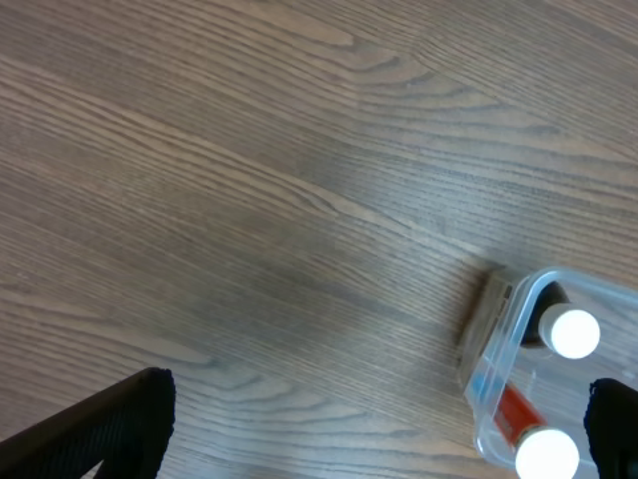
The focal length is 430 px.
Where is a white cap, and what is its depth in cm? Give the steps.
Location: (546, 451)
Edges: (517, 453), (578, 453)
Apparent size = 578 - 517 = 61 px
True size ≈ 3.3 cm
Distance from the camera = focal length × true size / apparent size = 430 × 3.3 / 61 = 23.3 cm
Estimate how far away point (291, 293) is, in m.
0.35
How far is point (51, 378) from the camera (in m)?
0.34
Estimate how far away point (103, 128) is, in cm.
33.4
